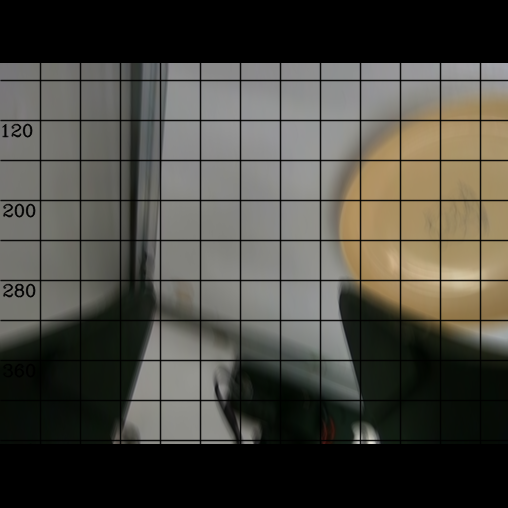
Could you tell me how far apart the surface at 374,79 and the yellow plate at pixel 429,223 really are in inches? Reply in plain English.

About 5.3in apart.

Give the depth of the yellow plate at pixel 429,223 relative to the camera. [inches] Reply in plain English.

It's 11.1in away.

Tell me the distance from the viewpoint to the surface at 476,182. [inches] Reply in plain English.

10.2in or so.

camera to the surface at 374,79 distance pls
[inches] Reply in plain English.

10.2in from the camera.

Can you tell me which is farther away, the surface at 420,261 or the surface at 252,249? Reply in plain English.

The surface at 252,249 is further.

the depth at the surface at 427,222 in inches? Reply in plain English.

Looks like 11.1in.

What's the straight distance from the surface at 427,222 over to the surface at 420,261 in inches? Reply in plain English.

Around 1.5in, point to point.

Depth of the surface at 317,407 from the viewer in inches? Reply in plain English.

Close to 15.6in.

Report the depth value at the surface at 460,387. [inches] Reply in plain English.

Its depth is about 2.4in.

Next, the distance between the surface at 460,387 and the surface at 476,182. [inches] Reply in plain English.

About 10.3in, straight-line.

